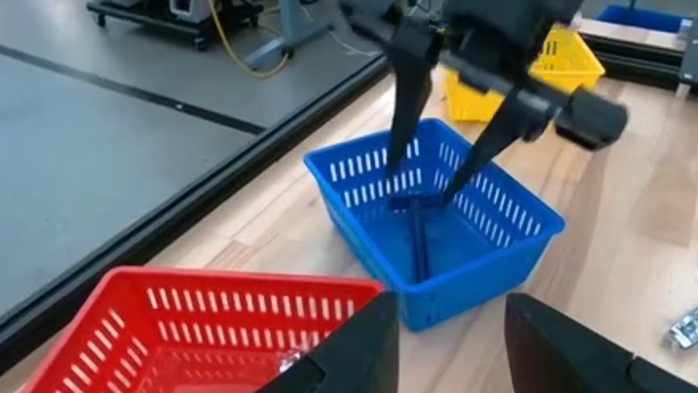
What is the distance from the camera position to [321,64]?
9.192ft

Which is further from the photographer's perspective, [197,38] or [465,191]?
[197,38]

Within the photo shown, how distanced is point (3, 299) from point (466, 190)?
161.5cm

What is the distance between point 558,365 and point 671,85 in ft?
1.92

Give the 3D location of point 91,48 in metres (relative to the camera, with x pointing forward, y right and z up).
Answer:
(3.084, -1.415, 0.813)

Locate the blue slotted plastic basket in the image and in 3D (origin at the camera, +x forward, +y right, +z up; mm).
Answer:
[436, 234], at (374, 65, -28)

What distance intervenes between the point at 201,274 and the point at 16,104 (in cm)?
274.8

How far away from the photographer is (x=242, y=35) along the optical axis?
3137 millimetres

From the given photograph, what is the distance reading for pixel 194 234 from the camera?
40.1cm

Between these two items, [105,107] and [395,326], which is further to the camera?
[105,107]

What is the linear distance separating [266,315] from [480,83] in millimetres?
183

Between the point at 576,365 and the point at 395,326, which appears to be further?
the point at 395,326

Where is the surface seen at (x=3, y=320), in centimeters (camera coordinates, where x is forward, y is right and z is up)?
(32.1, -20.2, -7.4)

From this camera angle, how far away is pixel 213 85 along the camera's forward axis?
2.65 metres

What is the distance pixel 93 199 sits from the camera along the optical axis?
1.93m

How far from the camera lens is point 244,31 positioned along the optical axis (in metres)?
3.18

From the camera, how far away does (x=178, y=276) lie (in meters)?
0.28

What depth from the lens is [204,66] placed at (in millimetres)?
2834
